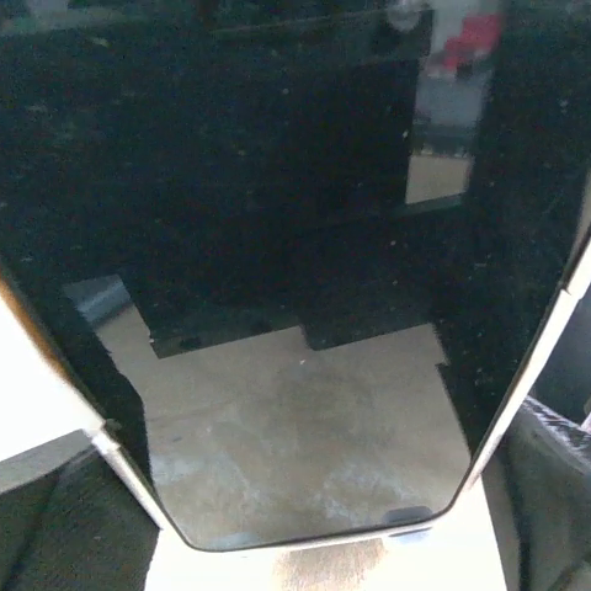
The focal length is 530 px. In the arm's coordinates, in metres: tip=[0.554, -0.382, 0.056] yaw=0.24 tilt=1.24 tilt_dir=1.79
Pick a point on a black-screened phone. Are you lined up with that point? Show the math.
Black-screened phone: at (243, 245)
Going straight down, the gripper lands at: (338, 390)
Gap right in the picture ≈ -0.013 m
Gap up in the picture ≈ -0.004 m
Picture right, in the arm's axes = (cos(yaw), sin(yaw)) = (cos(0.24), sin(0.24)) = (0.971, 0.238)
Picture up, in the arm's axes = (-sin(yaw), cos(yaw)) = (-0.238, 0.971)
Move = gap right · picture right + gap up · picture up = -0.013 · (0.971, 0.238) + (-0.004) · (-0.238, 0.971) = (-0.012, -0.007) m
New position = tip + move = (0.554, -0.382) + (-0.012, -0.007) = (0.542, -0.389) m
Length of the move = √((-0.012)² + (-0.007)²) = 0.014 m
Lined up (within 0.02 m)? 0.014 < 0.02, so yes
